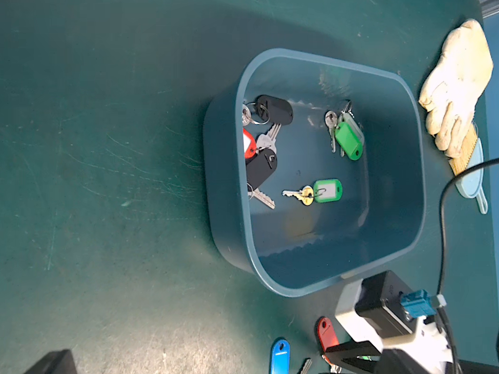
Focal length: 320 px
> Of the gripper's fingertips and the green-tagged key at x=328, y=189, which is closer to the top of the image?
The green-tagged key at x=328, y=189
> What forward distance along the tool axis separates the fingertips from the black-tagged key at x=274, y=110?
Around 228 mm
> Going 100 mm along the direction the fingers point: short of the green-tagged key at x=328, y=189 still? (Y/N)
Y
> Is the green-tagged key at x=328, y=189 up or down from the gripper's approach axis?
Down
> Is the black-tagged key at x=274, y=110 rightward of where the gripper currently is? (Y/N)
Y
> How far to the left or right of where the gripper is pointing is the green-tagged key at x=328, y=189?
Right by 107 mm
